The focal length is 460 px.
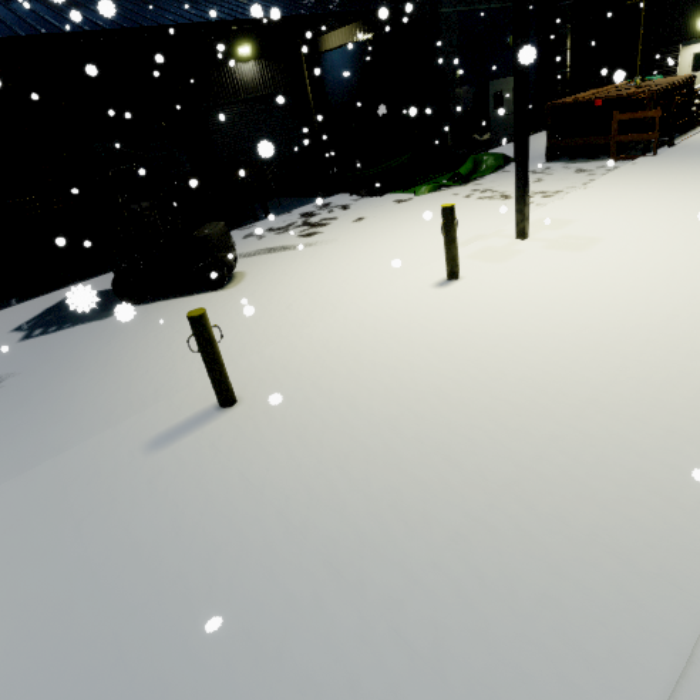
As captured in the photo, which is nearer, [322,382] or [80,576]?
[80,576]

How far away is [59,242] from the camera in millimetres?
7228

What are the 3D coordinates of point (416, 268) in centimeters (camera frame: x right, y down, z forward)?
(121, -153, 835)

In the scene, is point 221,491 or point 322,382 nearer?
point 221,491

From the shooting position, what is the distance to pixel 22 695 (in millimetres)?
2805

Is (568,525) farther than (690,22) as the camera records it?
No

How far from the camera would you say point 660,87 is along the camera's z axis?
1187 cm

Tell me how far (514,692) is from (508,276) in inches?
219

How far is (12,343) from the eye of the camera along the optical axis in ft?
28.4

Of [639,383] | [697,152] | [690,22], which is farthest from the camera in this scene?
[690,22]

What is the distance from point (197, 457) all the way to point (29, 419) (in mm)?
3167

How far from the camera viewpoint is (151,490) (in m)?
4.16

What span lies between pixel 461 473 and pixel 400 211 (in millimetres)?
9934

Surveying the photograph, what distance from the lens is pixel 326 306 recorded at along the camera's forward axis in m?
7.50

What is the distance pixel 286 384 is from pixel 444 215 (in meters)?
3.49

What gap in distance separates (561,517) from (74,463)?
4538 millimetres

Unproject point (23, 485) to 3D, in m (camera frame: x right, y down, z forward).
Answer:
(-3.26, 1.34, 4.54)

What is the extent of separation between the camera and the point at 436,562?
3084mm

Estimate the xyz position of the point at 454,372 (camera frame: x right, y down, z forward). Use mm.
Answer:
(1119, 223, 4949)

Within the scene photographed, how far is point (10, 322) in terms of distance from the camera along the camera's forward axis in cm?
986

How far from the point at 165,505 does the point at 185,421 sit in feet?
4.02

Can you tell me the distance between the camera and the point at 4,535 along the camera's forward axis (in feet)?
13.0

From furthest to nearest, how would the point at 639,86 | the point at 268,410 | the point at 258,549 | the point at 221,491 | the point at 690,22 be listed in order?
the point at 690,22, the point at 639,86, the point at 268,410, the point at 221,491, the point at 258,549
